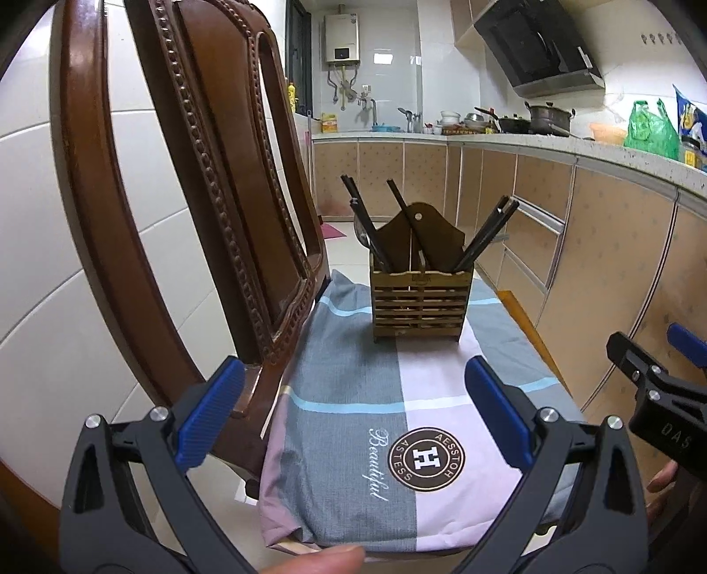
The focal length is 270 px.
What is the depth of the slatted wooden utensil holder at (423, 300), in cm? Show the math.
Actual size ≈ 19.8 cm
Opposite edges: (421, 203), (421, 336)
Apparent size = 336 - 203 = 133 px
Depth = focal length × actual size / apparent size = 270 × 19.8 / 133 = 40.2 cm
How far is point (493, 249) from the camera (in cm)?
127.1
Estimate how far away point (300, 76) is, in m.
1.90
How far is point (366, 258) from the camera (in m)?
1.73
